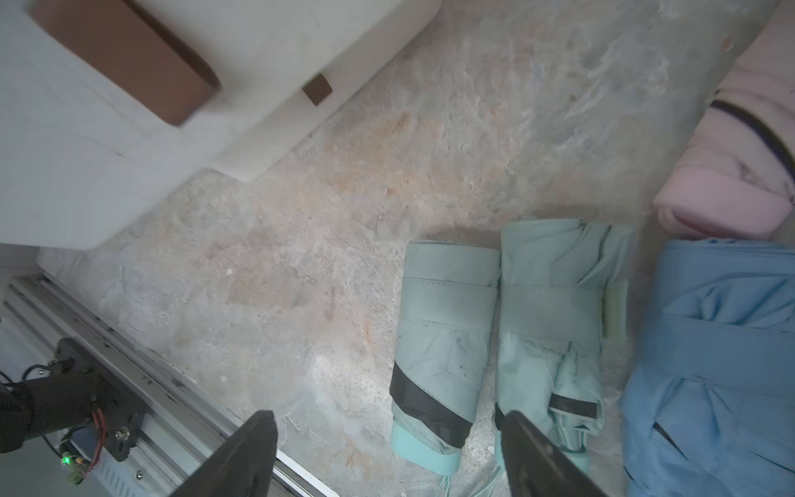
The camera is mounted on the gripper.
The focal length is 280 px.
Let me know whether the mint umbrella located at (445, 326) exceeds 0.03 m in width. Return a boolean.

True

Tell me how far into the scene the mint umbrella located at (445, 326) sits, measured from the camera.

~0.205 m.

